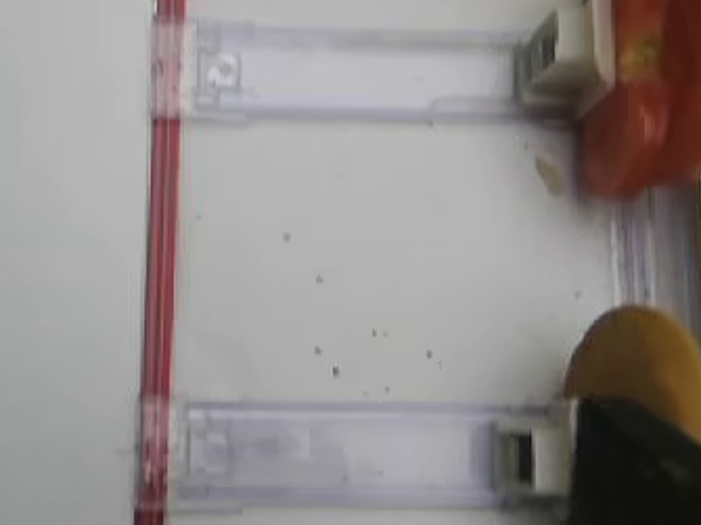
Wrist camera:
(1) How far do you have to raise or lower the gripper, in its own frame, to point straight at the tomato slices near (664, 47) (cm)? Tell me briefly.
Solution: Just 0.9 centimetres up.
(2) How far to go forward till I'm level with the tomato slices near (664, 47) (cm)? Tell me briefly.
Solution: 21.4 centimetres more.
(3) gripper has to go right for the tomato slices near (664, 47)?
Solution: Yes.
